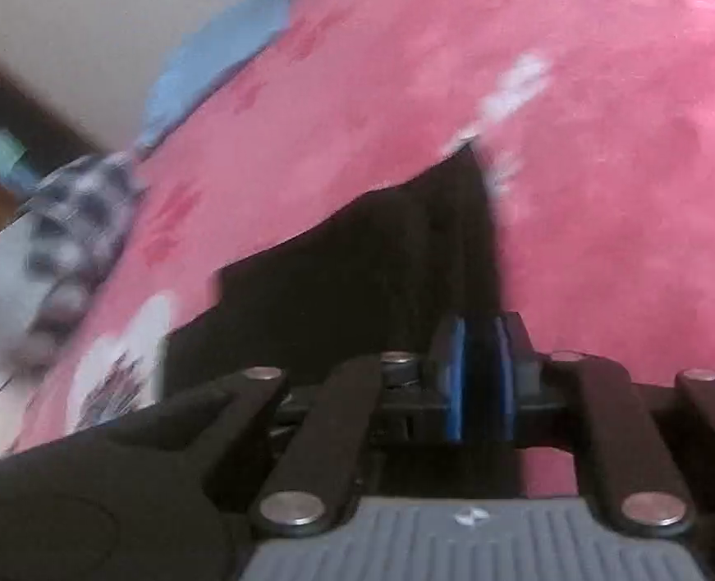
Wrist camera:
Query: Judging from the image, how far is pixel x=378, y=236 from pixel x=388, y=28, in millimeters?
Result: about 216 mm
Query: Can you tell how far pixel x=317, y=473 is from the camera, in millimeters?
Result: about 68 mm
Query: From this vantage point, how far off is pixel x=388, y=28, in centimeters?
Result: about 38.5 cm
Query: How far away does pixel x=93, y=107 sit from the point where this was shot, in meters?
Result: about 2.008 m
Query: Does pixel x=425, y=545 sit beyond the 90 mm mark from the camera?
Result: no
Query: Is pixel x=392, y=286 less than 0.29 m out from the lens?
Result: yes
